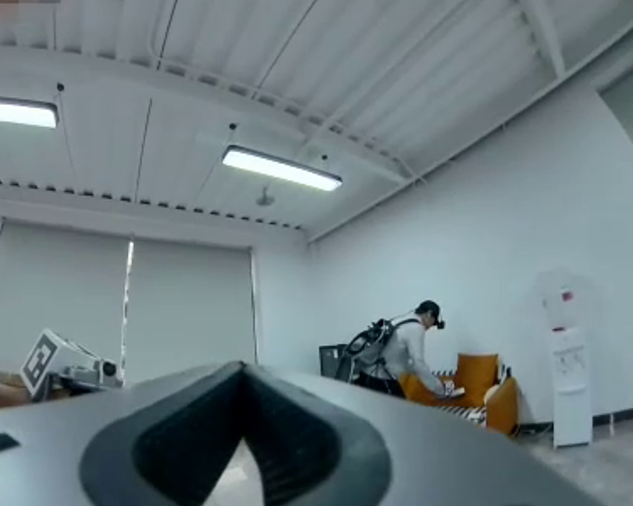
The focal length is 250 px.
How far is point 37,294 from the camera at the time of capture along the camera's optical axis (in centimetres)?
175.9

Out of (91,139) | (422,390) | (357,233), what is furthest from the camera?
(357,233)

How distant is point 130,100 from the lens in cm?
137.9

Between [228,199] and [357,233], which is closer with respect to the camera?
[228,199]

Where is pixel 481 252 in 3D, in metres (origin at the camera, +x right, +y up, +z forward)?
(1.648, -0.001, 2.445)

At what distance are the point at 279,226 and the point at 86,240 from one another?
2821 mm

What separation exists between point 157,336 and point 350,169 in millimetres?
3051

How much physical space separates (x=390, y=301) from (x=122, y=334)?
10.688ft

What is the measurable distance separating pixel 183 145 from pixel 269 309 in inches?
96.95

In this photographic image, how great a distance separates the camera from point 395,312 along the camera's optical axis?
3098mm

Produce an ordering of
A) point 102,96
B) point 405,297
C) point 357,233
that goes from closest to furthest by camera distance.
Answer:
point 102,96 → point 405,297 → point 357,233

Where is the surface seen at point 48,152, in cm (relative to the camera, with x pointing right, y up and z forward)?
(-248.1, 97.9, 144.2)

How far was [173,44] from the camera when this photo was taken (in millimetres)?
1138

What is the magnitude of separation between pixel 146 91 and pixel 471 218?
10.110 ft

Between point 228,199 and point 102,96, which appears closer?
point 102,96

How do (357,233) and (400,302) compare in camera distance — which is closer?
(400,302)

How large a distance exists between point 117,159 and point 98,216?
1.01 m

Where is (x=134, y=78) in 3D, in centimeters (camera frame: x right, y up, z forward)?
(-110.7, 115.3, 114.3)

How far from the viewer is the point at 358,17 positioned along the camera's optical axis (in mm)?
1302

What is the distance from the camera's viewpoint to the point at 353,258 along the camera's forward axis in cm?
368.0

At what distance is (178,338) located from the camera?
2746 mm

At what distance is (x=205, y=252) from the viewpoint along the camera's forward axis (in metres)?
3.33

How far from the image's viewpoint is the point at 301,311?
387.6cm
